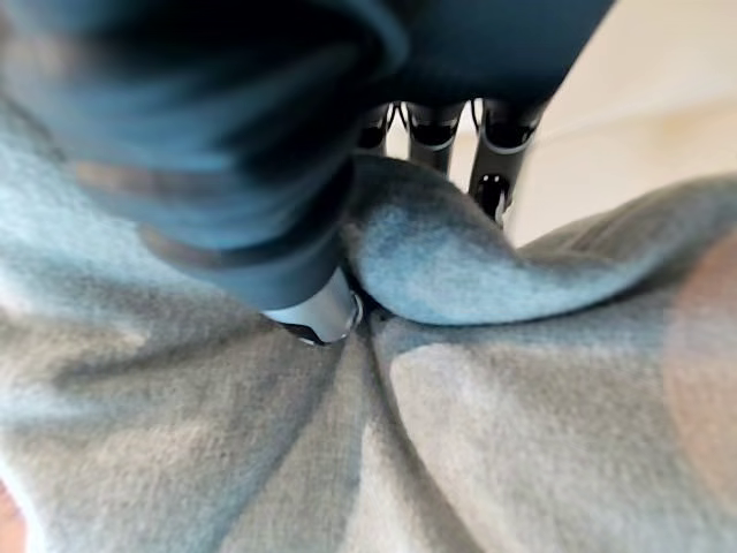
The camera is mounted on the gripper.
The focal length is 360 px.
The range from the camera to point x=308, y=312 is 0.084 m.
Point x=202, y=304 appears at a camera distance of 0.086 m.
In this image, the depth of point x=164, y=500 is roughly 0.080 m.
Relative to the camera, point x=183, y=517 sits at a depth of 0.080 m.
